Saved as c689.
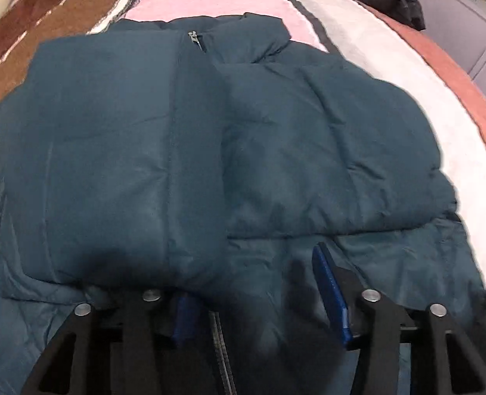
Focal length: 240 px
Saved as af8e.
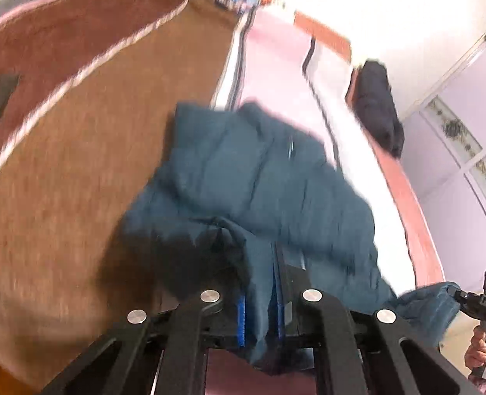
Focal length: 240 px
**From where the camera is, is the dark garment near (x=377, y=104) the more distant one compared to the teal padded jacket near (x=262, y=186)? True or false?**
true

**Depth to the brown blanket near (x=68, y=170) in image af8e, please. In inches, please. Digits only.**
10.3

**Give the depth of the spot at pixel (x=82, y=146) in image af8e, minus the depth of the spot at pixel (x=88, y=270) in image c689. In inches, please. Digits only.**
8.2

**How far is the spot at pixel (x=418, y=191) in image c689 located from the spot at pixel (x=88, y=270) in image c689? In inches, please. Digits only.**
9.4

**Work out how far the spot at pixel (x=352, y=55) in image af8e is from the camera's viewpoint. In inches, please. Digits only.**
54.7

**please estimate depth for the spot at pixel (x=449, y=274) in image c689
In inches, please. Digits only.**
5.7

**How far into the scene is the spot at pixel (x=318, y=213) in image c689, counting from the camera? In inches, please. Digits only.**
5.9

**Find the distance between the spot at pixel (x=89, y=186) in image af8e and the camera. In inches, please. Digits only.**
10.8

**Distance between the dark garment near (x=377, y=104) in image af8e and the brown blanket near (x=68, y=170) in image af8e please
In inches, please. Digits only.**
57.0

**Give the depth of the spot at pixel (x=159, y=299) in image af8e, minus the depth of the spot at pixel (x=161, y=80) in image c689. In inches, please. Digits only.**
6.0

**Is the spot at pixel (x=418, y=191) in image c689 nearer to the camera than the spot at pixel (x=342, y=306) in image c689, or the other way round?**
spot at pixel (x=342, y=306) in image c689

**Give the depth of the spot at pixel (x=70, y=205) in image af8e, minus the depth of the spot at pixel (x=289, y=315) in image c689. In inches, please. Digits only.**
4.8

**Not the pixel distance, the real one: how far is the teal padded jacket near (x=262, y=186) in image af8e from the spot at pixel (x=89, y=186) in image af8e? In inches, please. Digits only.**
10.8

